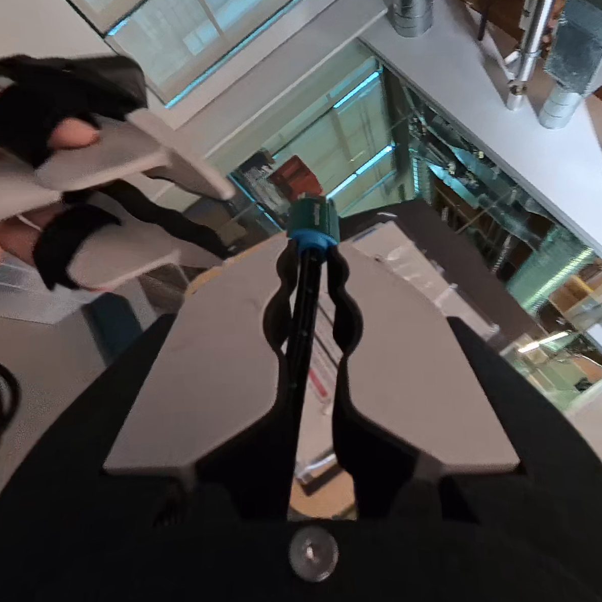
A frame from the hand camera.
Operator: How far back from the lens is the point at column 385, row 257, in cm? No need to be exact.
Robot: 57
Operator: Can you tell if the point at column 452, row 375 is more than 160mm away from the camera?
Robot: No.
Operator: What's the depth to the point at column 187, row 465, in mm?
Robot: 67
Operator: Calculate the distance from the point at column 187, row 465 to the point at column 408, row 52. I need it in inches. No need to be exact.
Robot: 149
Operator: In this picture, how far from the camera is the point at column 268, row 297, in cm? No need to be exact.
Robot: 10
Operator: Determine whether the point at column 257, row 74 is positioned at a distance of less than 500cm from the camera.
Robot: Yes.
